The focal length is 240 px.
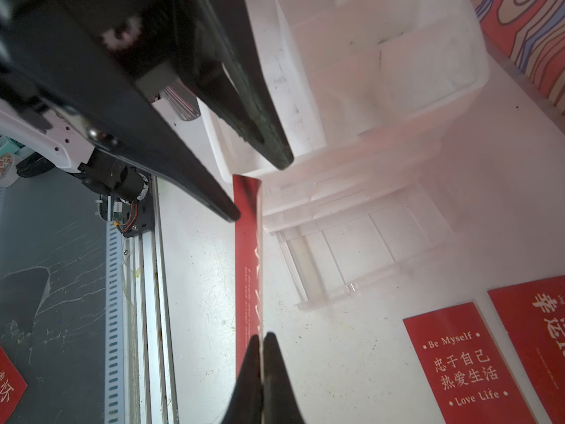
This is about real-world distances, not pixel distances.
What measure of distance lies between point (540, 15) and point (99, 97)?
65.6 centimetres

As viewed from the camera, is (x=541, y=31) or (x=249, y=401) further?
(x=541, y=31)

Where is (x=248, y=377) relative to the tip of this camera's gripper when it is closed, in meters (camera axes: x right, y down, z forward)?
(-0.004, -0.005, -0.025)

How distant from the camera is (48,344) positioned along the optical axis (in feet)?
1.437

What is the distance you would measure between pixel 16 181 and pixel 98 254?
40.7 cm

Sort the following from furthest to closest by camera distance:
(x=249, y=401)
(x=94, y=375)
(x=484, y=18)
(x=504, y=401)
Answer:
(x=484, y=18), (x=94, y=375), (x=504, y=401), (x=249, y=401)

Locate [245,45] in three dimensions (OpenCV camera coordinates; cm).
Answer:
(-1.5, -6.3, 9.5)

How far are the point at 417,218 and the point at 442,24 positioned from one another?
25.5 centimetres

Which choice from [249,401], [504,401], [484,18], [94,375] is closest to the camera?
[249,401]

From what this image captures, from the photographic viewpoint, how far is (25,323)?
0.462 meters

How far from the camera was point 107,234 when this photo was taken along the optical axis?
0.499 metres

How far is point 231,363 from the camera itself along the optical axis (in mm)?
379

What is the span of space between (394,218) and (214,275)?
32.5 centimetres

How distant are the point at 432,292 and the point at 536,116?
0.329m

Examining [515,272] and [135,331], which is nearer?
[515,272]

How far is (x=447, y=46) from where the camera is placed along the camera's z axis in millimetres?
221

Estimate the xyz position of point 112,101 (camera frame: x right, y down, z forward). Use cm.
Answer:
(-5.4, -3.3, 7.1)

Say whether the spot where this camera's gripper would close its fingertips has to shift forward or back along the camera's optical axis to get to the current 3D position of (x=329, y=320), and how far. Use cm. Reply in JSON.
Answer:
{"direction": "forward", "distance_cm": 27.9}

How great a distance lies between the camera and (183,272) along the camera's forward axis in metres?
0.442

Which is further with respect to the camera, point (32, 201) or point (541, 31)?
point (32, 201)

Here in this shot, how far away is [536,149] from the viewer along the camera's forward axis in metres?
0.406

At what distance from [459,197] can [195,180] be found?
1.452ft

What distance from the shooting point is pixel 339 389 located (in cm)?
34.4

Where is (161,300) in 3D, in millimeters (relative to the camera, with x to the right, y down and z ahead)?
(-228, 155, 430)

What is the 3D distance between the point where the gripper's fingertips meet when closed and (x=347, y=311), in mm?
312

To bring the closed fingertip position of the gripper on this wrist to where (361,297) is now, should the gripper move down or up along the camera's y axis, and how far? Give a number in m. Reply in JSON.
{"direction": "down", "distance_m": 0.073}

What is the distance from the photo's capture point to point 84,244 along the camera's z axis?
50.0 centimetres
